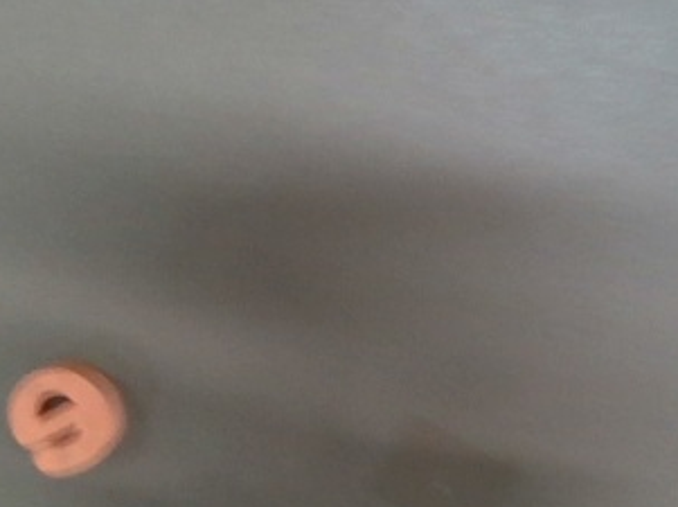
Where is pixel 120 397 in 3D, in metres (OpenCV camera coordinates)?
(-0.054, 0.036, 0.221)

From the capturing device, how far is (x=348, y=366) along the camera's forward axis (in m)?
0.21

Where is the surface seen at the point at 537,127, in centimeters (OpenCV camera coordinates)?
(4.6, -2.9, 19.8)

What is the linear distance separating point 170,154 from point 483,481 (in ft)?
0.36

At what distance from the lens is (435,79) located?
200 mm

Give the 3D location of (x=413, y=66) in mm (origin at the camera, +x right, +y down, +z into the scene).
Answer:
(17, -43, 200)

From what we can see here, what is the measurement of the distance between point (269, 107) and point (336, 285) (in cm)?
4.4

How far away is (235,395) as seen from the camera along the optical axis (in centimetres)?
21.7

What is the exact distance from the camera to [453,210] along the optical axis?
20.3 cm

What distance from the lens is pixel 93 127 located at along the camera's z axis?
21.3 centimetres

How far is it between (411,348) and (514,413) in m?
0.03

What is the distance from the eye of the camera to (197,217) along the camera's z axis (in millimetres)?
212

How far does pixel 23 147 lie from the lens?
21.6cm

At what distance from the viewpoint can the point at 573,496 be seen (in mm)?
209

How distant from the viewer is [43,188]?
0.22 m

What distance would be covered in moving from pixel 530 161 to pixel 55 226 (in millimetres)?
115

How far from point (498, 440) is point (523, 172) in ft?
0.21
